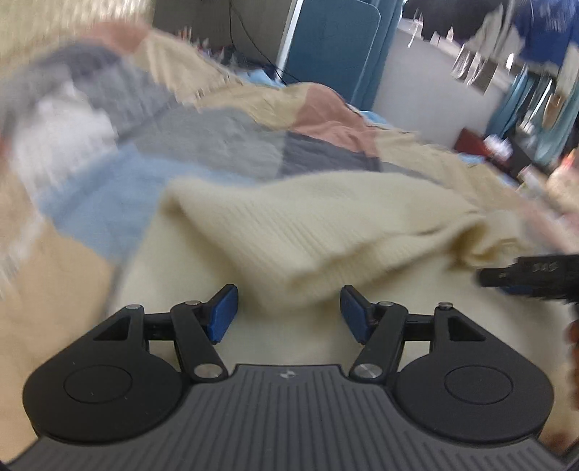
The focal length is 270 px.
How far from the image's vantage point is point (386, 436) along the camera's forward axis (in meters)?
0.038

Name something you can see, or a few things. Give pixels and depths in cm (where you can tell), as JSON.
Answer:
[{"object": "patchwork quilt", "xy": [224, 145], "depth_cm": 35.7}, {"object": "cream ribbed knit sweater", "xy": [308, 232]}, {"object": "blue panel", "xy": [326, 47], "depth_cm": 99.5}]

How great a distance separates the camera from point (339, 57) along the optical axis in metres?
1.011

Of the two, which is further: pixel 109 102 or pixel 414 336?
pixel 109 102

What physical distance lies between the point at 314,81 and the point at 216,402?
127.0 cm

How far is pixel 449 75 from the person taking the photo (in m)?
1.559

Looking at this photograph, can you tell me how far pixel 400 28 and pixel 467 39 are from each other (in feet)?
2.523

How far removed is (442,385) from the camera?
0.050 metres

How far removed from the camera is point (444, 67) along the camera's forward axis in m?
1.527

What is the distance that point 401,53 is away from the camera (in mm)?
1546

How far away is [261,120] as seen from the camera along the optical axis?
0.423 m

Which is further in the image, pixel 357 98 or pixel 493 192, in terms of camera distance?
pixel 357 98

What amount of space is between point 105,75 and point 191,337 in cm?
47.5

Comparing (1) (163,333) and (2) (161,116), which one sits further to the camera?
(2) (161,116)

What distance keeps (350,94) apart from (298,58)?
28.7 cm

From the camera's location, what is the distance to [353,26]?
910 mm

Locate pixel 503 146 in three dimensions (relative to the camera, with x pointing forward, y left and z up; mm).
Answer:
(1422, -1512, 592)

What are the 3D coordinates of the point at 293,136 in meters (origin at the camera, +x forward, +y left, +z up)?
(0.425, -0.006, 0.151)
